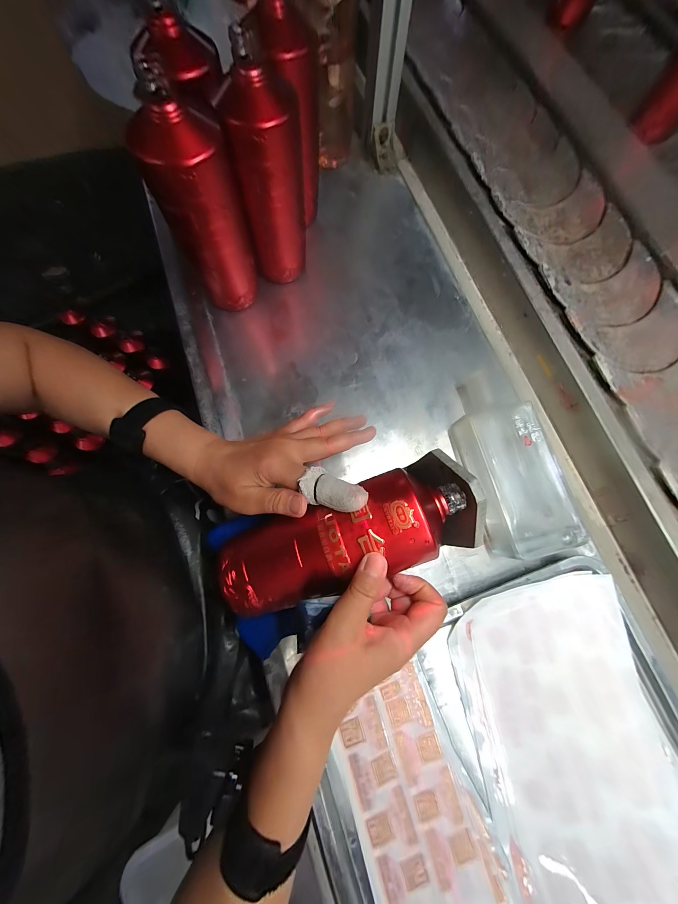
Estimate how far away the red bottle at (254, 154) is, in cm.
35.2
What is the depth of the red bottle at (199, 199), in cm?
33.2
